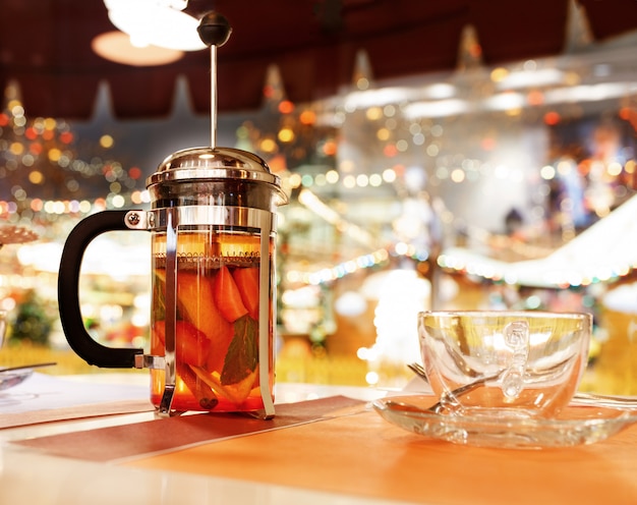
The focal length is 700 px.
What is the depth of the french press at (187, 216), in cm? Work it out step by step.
Opposite edges: (208, 12), (185, 412)
Physical size: about 30.6 cm
Size in pixels = sqrt((208 - 185)^2 + (412 - 12)^2) = 401 px
Depth = focal length * physical size / size in pixels = 700 * 30.6 / 401 = 53.4 cm
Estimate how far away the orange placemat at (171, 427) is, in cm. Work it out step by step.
Opposite edges: (37, 451), (367, 403)
Physical size: about 20.1 cm
Size in pixels = sqrt((367 - 37)^2 + (451 - 403)^2) = 333 px
Depth = focal length * physical size / size in pixels = 700 * 20.1 / 333 = 42.3 cm
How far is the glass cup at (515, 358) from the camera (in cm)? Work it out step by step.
Opposite edges: (420, 352), (587, 356)
Physical size: about 11.0 cm
Size in pixels = sqrt((587 - 420)^2 + (356 - 352)^2) = 167 px
Depth = focal length * physical size / size in pixels = 700 * 11.0 / 167 = 46.1 cm
